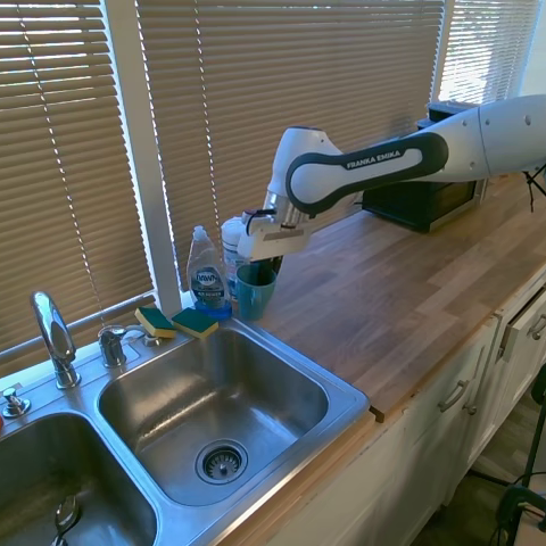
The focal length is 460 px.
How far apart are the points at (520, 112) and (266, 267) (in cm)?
51.3
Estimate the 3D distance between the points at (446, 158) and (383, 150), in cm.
9.2
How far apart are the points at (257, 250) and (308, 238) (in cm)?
17.0
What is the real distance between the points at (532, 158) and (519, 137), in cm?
4.3
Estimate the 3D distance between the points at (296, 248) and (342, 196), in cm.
25.9
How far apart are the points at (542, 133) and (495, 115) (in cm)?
6.8
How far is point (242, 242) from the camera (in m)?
0.855
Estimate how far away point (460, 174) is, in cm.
70.3
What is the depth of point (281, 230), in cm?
90.2
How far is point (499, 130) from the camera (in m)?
0.656
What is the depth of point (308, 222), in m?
0.948
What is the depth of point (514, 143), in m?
0.653
